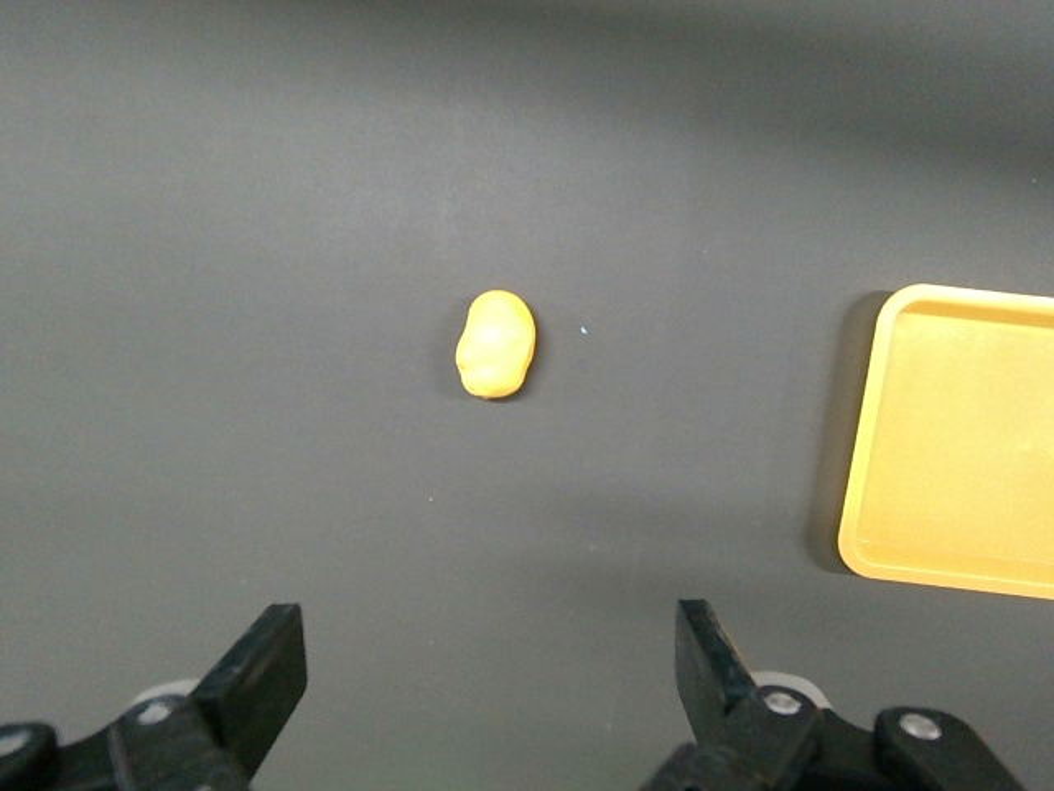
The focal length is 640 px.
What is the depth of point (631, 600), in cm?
61.5
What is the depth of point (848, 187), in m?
0.558
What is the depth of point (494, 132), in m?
0.566
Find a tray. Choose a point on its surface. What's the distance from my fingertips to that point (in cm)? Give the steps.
Where the fingertips would meet: pixel (492, 644), depth ≈ 16.4 cm
Tray: pixel (949, 493), depth ≈ 58.4 cm
Forward = object depth - fingertip depth = 58.4 - 16.4 = 42.0 cm
Right of the fingertips ≈ 39.5 cm
Down from the fingertips ≈ 2.2 cm
Straight-line distance = √(forward² + right² + down²) = √(42.0² + 39.5² + 2.2²) = 57.7 cm
